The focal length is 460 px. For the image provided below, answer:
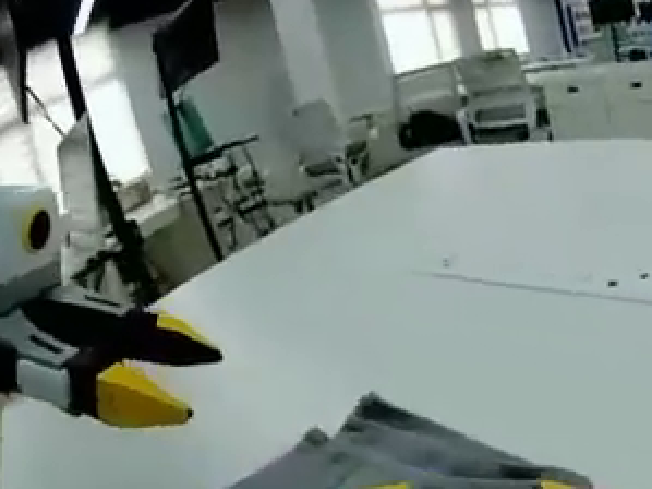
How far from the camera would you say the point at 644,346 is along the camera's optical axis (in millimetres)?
276

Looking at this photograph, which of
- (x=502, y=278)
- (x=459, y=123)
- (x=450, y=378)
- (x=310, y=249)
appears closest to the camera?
(x=450, y=378)

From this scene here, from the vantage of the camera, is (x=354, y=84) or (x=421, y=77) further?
(x=354, y=84)

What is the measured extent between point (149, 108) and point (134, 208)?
2048 mm

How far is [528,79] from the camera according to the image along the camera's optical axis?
106.17 inches

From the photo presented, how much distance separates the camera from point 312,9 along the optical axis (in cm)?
421.8

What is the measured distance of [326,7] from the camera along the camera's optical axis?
428.7cm

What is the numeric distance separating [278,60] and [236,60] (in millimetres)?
508

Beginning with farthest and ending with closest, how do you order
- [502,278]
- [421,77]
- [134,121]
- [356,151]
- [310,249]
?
[134,121] > [356,151] > [421,77] > [310,249] > [502,278]

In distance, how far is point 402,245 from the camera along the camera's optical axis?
63.5 centimetres

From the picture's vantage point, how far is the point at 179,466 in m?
0.355

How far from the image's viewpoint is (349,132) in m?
4.018

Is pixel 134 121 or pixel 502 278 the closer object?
pixel 502 278

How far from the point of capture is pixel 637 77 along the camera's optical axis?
6.648 ft

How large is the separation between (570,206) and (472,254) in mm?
173

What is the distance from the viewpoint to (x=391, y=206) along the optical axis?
84.4 centimetres

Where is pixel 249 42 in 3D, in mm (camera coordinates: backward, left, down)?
(-4951, 998, -2291)

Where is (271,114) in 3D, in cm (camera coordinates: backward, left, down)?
(-511.2, 67.1, -145.7)

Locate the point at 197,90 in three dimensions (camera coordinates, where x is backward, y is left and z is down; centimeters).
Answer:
(-472.3, 147.5, -164.5)

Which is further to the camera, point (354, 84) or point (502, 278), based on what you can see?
point (354, 84)

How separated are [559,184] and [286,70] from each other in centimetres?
496.5

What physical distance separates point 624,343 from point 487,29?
6911 millimetres

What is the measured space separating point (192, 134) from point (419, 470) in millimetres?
1943
